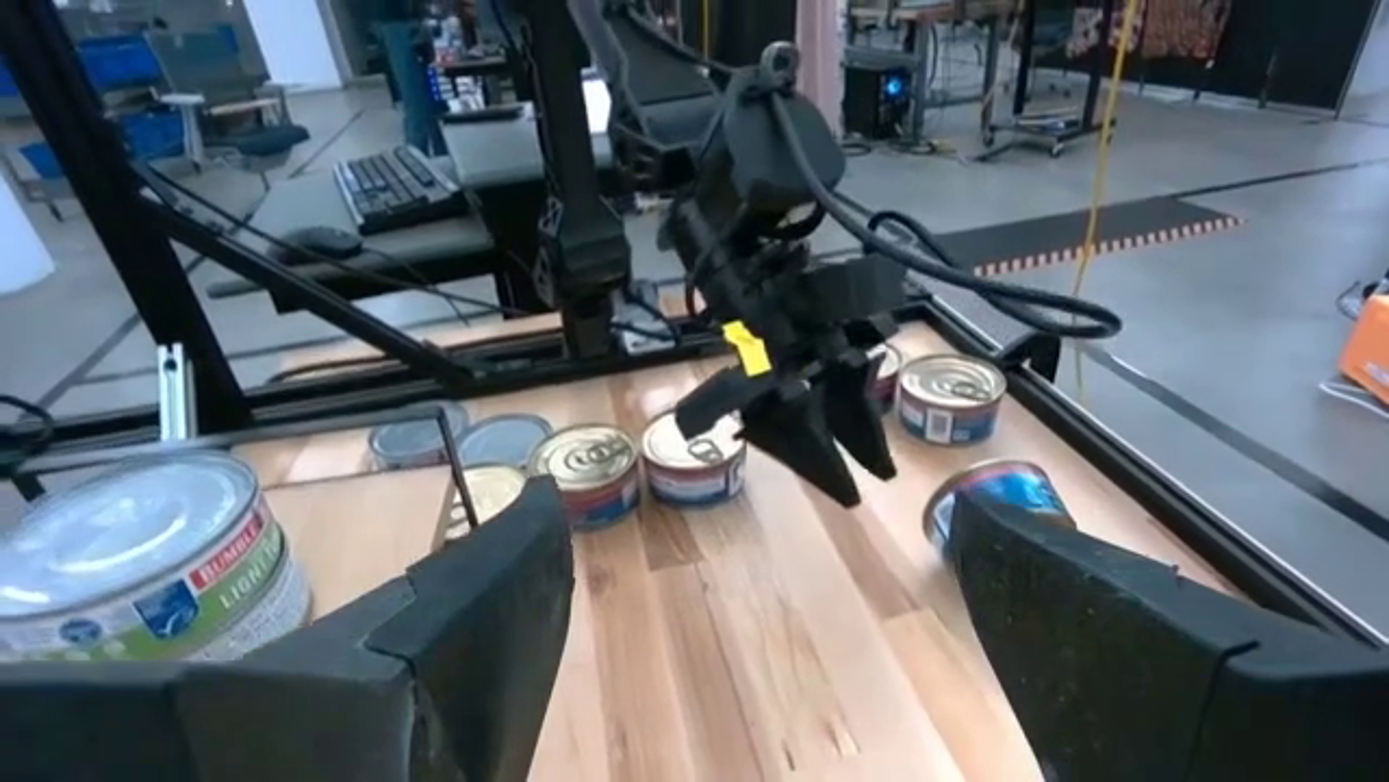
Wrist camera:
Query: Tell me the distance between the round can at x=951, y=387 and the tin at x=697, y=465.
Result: ~228 mm
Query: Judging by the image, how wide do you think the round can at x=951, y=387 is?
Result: ~79 mm
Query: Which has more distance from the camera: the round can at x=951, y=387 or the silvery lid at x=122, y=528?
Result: the round can
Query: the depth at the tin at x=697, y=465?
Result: ~531 mm
